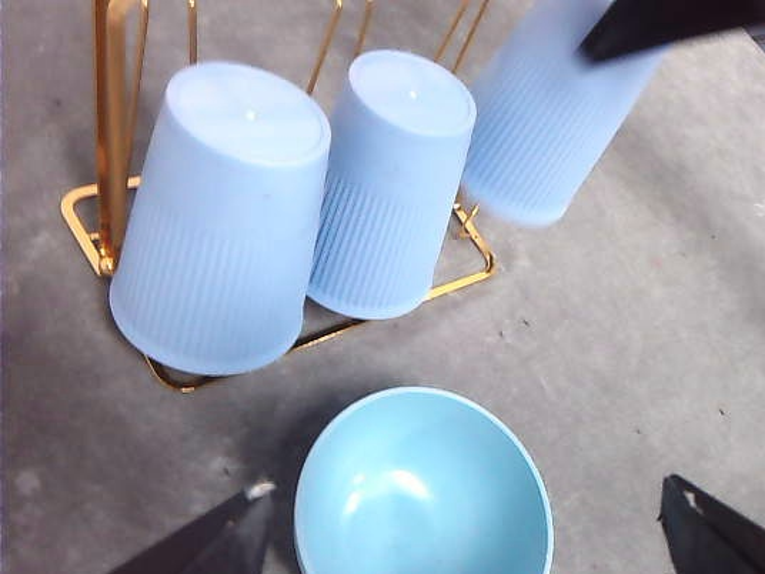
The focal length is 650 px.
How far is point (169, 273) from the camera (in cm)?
25.1
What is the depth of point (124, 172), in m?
0.276
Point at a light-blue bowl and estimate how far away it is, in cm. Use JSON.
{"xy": [426, 524], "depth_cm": 32.9}
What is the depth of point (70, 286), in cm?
32.7
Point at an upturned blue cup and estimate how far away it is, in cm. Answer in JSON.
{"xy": [540, 122], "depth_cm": 30.6}
